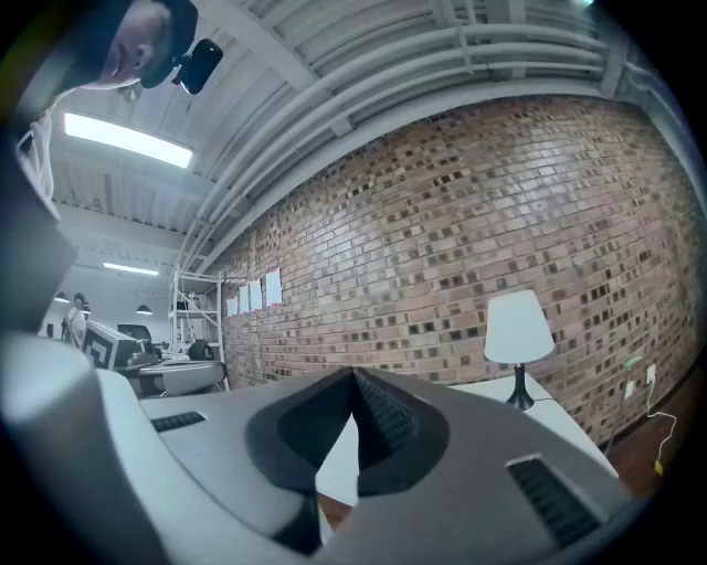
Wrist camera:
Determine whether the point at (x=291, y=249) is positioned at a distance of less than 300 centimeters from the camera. yes
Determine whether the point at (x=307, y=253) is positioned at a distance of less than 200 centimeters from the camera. yes
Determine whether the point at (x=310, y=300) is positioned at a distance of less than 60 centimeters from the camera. no
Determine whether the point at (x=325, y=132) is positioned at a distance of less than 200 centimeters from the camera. yes
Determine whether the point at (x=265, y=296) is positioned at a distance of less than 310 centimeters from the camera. yes
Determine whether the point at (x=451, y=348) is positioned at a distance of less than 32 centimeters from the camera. no
